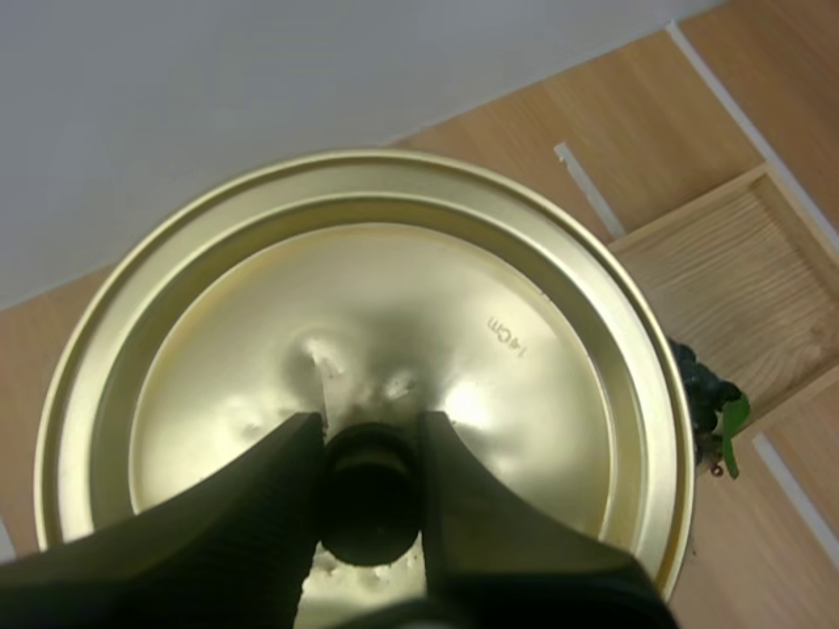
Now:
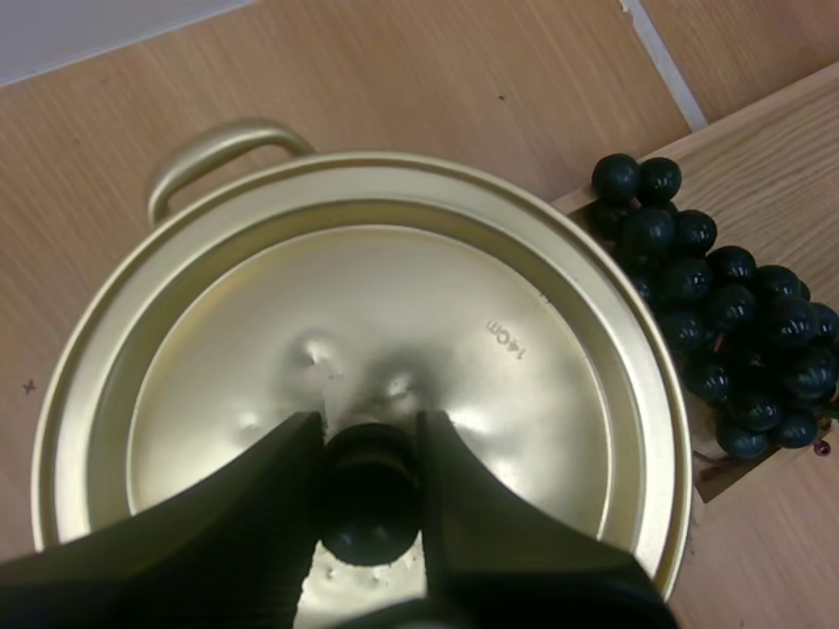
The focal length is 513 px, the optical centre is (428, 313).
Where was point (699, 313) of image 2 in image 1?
hidden
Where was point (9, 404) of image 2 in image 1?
hidden
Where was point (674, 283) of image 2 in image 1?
hidden
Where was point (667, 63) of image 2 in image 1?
[595, 194]
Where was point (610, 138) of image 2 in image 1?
hidden
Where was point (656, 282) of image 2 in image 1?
hidden
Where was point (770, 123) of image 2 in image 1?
[672, 232]
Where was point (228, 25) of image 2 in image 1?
hidden
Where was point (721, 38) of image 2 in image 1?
[635, 173]
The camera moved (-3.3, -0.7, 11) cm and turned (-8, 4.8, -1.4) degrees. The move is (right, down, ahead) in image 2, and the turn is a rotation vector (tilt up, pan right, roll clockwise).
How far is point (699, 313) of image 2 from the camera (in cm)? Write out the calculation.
Match in image 1: hidden, so can't triangulate
Depth by eye ~ 21.4 cm
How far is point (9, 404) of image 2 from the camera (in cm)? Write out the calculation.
Match in image 1: hidden, so can't triangulate
Depth by eye ~ 19.6 cm
